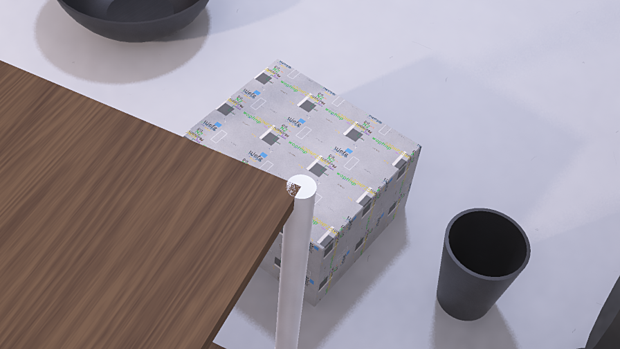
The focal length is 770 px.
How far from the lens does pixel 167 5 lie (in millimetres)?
888

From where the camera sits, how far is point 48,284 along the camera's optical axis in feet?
0.859

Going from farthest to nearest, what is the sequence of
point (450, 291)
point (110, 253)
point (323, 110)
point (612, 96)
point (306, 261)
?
point (612, 96) → point (323, 110) → point (450, 291) → point (306, 261) → point (110, 253)

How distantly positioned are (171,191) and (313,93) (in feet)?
1.372

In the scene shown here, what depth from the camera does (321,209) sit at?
61.7 centimetres

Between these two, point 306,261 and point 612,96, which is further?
point 612,96

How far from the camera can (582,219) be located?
74.2cm

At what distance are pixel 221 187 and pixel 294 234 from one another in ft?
0.124

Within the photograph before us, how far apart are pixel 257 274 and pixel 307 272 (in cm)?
6.6

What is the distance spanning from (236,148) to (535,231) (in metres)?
0.296

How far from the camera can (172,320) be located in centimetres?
25.6

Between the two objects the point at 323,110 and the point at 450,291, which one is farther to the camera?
the point at 323,110

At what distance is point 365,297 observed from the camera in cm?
67.3

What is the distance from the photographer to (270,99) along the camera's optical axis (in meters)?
0.688

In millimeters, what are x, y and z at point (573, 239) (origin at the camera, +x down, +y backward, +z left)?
(61, -727, -248)

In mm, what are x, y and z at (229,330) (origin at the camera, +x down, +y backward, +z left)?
(130, -645, 67)

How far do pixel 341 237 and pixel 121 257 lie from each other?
358 mm

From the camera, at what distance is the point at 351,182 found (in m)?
0.636

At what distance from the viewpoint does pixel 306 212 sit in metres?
0.300

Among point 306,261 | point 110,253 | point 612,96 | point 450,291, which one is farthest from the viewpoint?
point 612,96

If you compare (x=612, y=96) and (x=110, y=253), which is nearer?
(x=110, y=253)

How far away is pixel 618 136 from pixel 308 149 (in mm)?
363

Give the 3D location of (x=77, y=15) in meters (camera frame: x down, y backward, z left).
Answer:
(-0.161, -0.783, 0.236)
